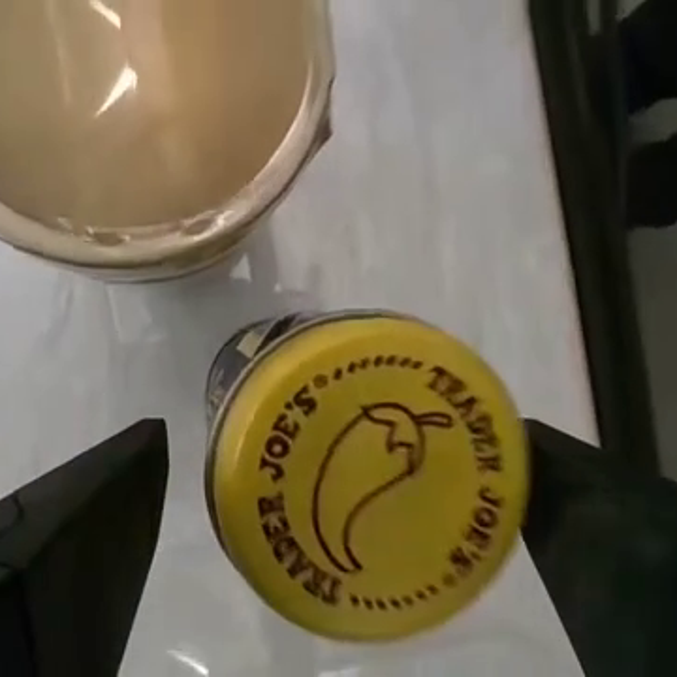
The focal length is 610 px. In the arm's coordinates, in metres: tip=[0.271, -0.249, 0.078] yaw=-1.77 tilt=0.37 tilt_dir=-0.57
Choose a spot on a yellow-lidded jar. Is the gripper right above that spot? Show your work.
Yellow-lidded jar: pixel (365, 471)
Going straight down, the gripper lands at: (344, 450)
Offset right in the image: about -0.003 m
Offset up in the image: about 0.003 m
Image right, in the arm's axes = (cos(yaw), sin(yaw)) = (cos(-1.77), sin(-1.77)) = (-0.198, -0.980)
Image up, in the arm's axes = (-sin(yaw), cos(yaw)) = (0.980, -0.198)
Move = offset right * image right + offset up * image up = -0.003 * (-0.198, -0.980) + 0.003 * (0.980, -0.198) = (0.004, 0.002) m
Goal = tip + move = (0.271, -0.249) + (0.004, 0.002) = (0.275, -0.247) m
Length of the move = sqrt(0.004^2 + 0.002^2) = 0.004 m
Lined up (within 0.02 m)? 0.004 < 0.02, so yes
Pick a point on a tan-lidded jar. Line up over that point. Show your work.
Tan-lidded jar: pixel (111, 132)
Going straight down, the gripper lands at: (344, 450)
Offset right in the image: about -0.036 m
Offset up in the image: about 0.049 m
Image right, in the arm's axes = (cos(yaw), sin(yaw)) = (cos(-1.77), sin(-1.77)) = (-0.198, -0.980)
Image up, in the arm's axes = (-sin(yaw), cos(yaw)) = (0.980, -0.198)
Move = offset right * image right + offset up * image up = -0.036 * (-0.198, -0.980) + 0.049 * (0.980, -0.198) = (0.055, 0.026) m
Goal = tip + move = (0.271, -0.249) + (0.055, 0.026) = (0.326, -0.223) m
Length of the move = sqrt(0.055^2 + 0.026^2) = 0.061 m
Lined up before moving (within 0.02 m)? 0.061 >= 0.02, so no
